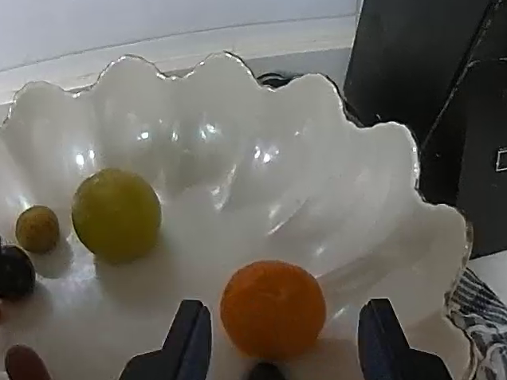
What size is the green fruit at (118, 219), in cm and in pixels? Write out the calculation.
Physical size ~ 4.8 cm
Edge pixels: (95, 173), (137, 257)
Size in pixels = sqrt((137 - 95)**2 + (257 - 173)**2) = 94 px
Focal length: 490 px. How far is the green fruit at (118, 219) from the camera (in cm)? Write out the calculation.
Distance from the camera = focal length * physical size / size in pixels = 490 * 4.8 / 94 = 25.0 cm
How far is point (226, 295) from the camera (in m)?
0.208
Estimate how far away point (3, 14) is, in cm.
28.7
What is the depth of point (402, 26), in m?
0.234
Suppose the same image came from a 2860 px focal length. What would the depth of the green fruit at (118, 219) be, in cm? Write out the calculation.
Distance from the camera = focal length * physical size / size in pixels = 2860 * 4.8 / 94 = 146.0 cm
